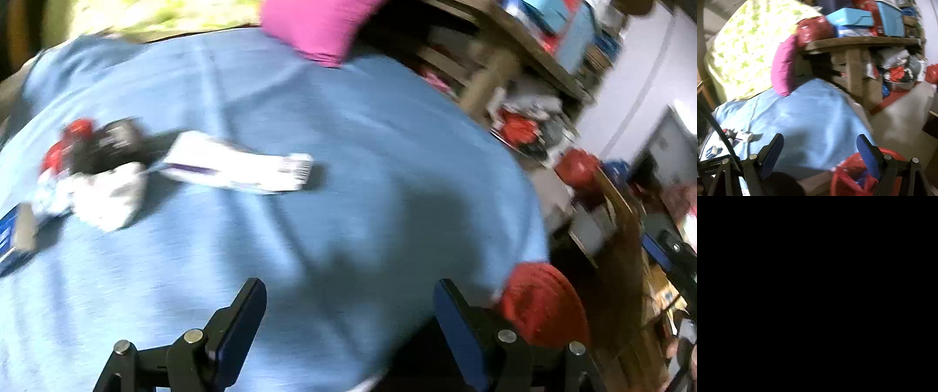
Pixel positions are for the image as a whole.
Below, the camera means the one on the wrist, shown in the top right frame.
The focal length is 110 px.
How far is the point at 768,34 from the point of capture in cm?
80.1

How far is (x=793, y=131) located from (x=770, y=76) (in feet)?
2.799

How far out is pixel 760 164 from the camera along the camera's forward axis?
0.205 feet

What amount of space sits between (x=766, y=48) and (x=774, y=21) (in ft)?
1.245

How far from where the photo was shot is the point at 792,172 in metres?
0.245

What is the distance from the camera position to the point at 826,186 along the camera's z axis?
0.907 ft

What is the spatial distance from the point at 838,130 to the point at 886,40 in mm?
743

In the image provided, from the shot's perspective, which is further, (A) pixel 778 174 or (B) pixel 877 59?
(B) pixel 877 59

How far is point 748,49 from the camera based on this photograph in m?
0.945

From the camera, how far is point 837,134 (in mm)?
303

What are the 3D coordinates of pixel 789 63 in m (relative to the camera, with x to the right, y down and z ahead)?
(-0.162, -0.196, 0.580)

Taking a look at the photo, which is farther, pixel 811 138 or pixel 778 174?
pixel 811 138

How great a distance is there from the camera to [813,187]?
254 mm

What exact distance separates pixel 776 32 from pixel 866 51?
72.2 cm

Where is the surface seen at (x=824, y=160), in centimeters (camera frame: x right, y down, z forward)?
(1.8, 17.2, 26.3)

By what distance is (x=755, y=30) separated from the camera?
0.899 metres

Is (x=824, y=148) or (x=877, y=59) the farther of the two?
(x=877, y=59)
